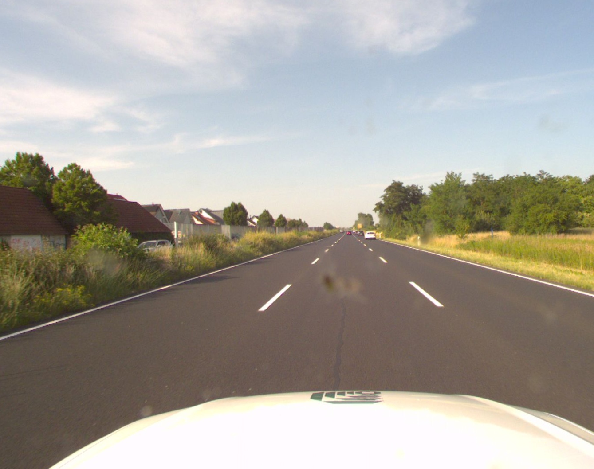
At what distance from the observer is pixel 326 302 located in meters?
9.23

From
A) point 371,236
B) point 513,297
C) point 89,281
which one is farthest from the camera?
point 371,236

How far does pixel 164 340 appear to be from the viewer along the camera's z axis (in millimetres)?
6382

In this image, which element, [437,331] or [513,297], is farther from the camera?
[513,297]

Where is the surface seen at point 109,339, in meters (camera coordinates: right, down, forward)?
(-2.71, 1.52, 6.71)

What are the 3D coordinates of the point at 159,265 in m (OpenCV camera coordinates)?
(-4.62, 1.07, 15.52)

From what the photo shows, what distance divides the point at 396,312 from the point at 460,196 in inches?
2476

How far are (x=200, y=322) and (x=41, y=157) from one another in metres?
42.9

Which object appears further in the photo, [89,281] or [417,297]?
[89,281]

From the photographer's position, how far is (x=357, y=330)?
6532 millimetres

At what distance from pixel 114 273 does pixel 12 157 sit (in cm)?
3897

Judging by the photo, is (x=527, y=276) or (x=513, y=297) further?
(x=527, y=276)

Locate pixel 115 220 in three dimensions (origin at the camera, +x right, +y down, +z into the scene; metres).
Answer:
(-16.88, -1.31, 42.82)

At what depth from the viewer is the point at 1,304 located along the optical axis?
819 centimetres

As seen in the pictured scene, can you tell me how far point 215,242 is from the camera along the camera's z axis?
20.7 metres

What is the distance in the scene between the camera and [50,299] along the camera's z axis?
358 inches

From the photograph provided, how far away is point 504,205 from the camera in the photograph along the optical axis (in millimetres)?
76220

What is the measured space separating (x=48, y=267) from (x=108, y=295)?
152 centimetres

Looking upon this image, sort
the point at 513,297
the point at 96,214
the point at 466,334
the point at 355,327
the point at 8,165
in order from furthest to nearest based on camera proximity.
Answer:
1. the point at 8,165
2. the point at 96,214
3. the point at 513,297
4. the point at 355,327
5. the point at 466,334

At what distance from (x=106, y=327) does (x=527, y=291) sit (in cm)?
889

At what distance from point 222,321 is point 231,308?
130cm

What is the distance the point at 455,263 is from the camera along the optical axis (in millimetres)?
18727

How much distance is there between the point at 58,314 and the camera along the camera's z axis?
29.4 feet
